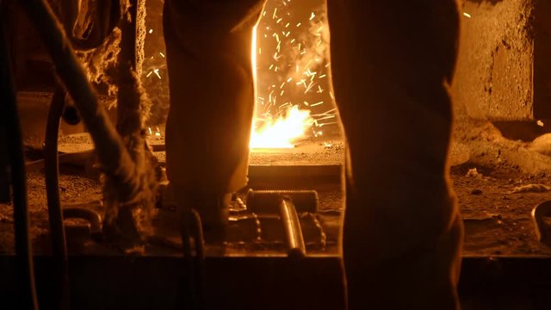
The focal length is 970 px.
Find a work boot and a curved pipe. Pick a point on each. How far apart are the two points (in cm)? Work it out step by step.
Work boot: pixel (208, 213), depth ≈ 265.2 cm
Curved pipe: pixel (88, 217), depth ≈ 265.5 cm
Difference in the image plane ≈ 33.0 cm
Depth difference = 265.5 − 265.2 = 0.3 cm
Distance = √(difference in the image plane² + depth difference²) = √(33.0² + 0.3²) = 33.0 cm
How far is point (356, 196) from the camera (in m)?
2.12
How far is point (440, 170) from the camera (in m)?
2.08
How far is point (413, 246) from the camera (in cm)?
206.6
